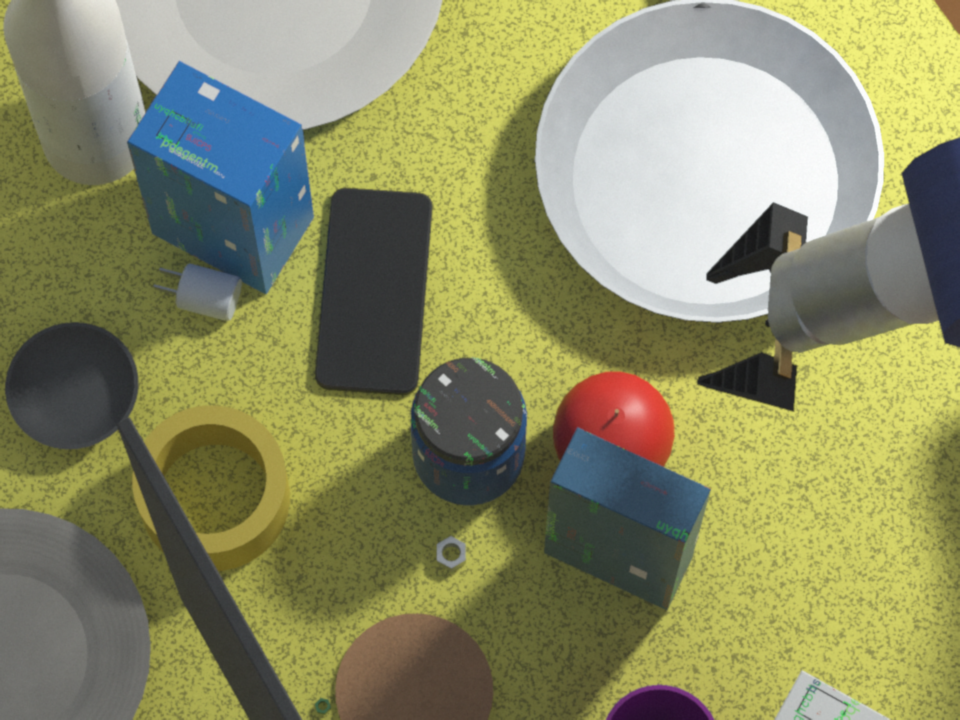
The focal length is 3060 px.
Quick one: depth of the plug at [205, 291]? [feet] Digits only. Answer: 6.9
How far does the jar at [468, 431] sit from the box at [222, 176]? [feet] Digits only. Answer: 0.7
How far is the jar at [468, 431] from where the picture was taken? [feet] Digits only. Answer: 6.5
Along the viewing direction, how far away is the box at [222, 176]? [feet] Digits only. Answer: 6.5
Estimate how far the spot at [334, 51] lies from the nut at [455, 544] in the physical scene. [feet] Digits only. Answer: 1.2
